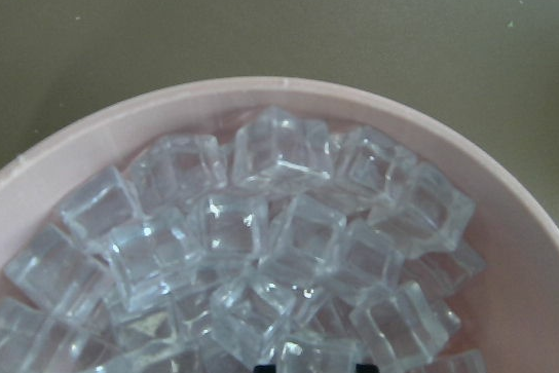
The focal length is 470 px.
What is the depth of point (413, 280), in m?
0.166
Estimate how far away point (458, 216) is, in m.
0.152
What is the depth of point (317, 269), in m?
0.160
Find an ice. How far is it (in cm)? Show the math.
Pixel: (60, 277)
Opposite edges: (24, 248), (96, 307)
Size in the image = √((96 - 24)² + (307 - 248)²) = 93 px
True size ≈ 2.9 cm
Distance from the camera = focal length × true size / size in the image = 470 × 2.9 / 93 = 14.7 cm
